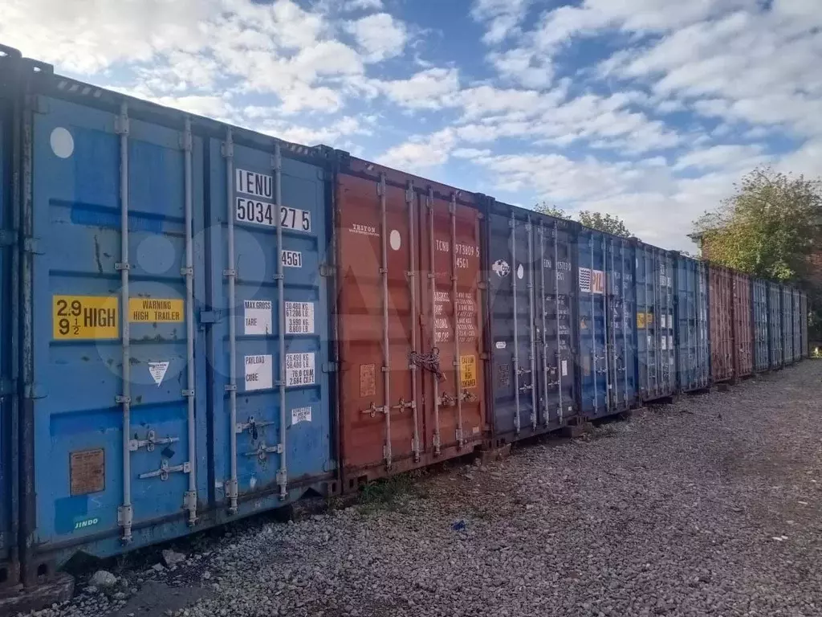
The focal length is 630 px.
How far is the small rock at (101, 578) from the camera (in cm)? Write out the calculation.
Edge pixels: (89, 579), (117, 579)
Real size ≈ 18.0 cm
Apparent size = 117 - 89 = 28 px
Depth = focal length · real size / apparent size = 630 · 18.0 / 28 = 405.0 cm
